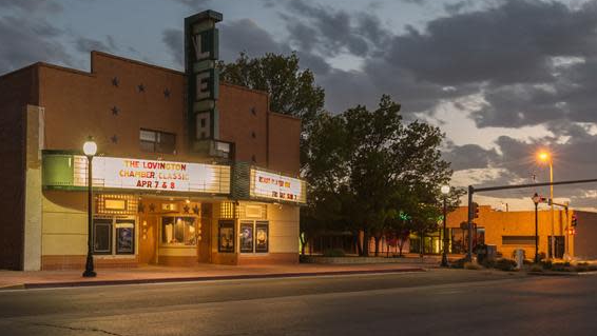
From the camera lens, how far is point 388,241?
63383 mm

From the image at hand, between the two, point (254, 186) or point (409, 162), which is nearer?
point (254, 186)

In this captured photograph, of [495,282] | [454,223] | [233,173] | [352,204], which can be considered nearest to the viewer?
[495,282]

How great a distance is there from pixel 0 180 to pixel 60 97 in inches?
170

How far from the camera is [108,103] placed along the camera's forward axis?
31.8m

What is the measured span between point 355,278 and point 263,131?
12.2 m

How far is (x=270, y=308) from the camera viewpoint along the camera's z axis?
16118 millimetres

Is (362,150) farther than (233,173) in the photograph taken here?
Yes

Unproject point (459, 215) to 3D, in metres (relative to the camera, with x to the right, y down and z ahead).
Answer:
(16.98, 5.01, 78.60)

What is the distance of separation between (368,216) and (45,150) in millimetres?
23602

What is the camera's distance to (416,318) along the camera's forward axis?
47.7ft

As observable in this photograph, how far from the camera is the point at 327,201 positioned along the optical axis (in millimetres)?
47796

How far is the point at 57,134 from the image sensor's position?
1184 inches

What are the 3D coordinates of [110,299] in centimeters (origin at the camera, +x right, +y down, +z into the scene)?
(-457, 320, 1792)

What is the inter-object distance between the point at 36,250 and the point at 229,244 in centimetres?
1061

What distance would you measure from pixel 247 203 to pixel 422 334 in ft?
85.4

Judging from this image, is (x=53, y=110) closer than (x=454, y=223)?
Yes

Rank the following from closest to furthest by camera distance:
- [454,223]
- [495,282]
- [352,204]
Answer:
[495,282] → [352,204] → [454,223]

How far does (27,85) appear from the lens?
2962 cm

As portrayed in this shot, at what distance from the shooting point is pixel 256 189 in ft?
116

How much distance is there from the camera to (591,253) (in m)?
75.0

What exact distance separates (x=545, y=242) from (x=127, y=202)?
5227cm

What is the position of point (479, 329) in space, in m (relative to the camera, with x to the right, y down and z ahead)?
(3.15, 2.81, 12.96)
